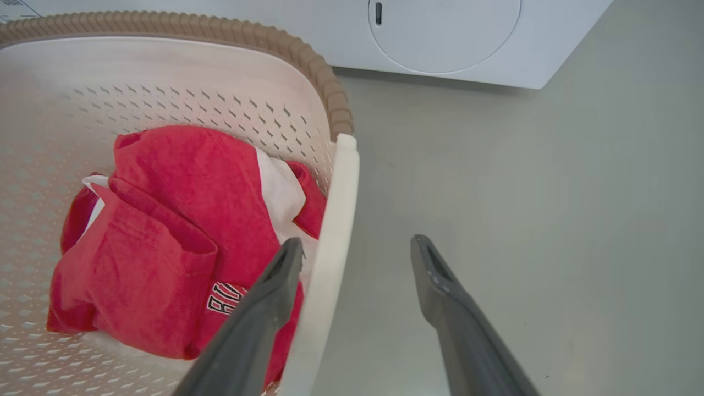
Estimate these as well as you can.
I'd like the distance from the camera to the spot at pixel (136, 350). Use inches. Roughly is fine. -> approximately 8 inches
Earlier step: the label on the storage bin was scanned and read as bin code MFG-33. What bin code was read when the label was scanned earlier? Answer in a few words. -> MFG-33
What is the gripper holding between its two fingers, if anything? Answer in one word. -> Nothing
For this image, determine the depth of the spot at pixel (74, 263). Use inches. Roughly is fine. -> approximately 7 inches
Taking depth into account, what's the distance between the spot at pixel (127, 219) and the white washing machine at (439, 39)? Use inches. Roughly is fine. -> approximately 10 inches
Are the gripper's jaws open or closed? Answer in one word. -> Open
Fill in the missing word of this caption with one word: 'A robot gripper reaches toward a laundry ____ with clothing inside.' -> Basket
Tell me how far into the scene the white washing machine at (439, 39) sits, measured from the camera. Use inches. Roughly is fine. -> approximately 7 inches
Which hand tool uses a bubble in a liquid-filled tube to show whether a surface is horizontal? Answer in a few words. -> A spirit level
